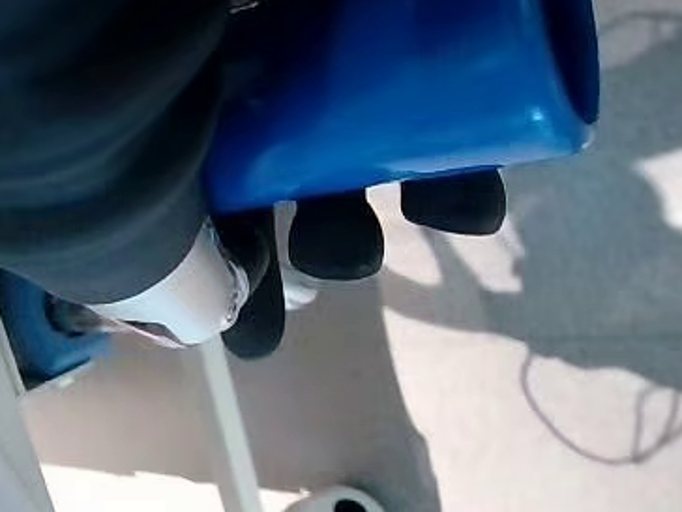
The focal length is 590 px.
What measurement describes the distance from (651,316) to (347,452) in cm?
35.8

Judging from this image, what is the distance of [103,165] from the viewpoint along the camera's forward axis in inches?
2.53

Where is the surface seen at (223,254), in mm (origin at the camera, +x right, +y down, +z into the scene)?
(-22, 0, 109)

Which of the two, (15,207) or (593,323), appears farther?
(593,323)

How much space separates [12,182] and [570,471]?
0.655 meters

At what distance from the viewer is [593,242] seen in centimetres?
55.5

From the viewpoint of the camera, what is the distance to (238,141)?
100mm

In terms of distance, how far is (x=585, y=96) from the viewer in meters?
0.086

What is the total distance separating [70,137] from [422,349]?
0.607 meters

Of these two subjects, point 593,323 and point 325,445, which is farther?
point 325,445

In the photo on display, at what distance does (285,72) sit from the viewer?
3.63 inches

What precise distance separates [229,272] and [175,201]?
0.116ft

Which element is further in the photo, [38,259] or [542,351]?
[542,351]

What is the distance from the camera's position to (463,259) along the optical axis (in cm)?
60.1

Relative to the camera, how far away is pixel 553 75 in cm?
7.8

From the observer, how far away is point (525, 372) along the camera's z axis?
0.608 meters

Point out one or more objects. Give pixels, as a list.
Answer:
- blue handle (416,57)

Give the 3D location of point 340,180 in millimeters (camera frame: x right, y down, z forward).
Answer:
(0, -12, 99)
